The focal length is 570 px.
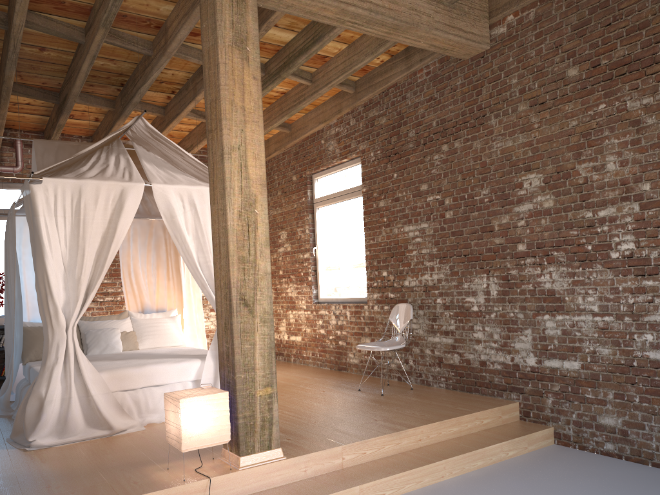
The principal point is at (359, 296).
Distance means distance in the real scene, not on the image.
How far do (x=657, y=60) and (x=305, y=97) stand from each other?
3.80 m

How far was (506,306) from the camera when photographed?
5.12 meters

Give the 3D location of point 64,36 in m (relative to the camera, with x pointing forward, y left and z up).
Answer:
(4.94, 2.56, 2.26)

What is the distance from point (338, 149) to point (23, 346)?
167 inches

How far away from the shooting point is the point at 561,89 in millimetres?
4560

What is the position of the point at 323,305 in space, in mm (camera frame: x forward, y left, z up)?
(7695, 474, -124)

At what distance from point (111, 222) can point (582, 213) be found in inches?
152

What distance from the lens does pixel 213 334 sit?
8898mm

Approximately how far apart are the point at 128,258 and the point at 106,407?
9.08 feet

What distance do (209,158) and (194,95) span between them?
2.87m

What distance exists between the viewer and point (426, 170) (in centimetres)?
590

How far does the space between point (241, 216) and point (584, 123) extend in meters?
2.74

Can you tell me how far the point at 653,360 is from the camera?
13.3ft

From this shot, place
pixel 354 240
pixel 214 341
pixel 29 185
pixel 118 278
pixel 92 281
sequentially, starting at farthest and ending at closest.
pixel 118 278, pixel 354 240, pixel 214 341, pixel 92 281, pixel 29 185

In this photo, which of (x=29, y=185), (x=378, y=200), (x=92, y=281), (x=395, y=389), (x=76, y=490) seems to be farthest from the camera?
(x=378, y=200)

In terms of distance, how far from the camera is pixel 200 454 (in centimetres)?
394

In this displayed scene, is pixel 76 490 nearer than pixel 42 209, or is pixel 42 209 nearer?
pixel 76 490

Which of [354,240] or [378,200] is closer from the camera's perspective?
[378,200]

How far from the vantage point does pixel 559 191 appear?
462cm

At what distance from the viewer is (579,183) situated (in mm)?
4464

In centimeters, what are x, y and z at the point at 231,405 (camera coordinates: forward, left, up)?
(367, 82, -70)

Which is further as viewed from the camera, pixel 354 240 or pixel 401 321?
pixel 354 240

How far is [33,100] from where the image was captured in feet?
21.4
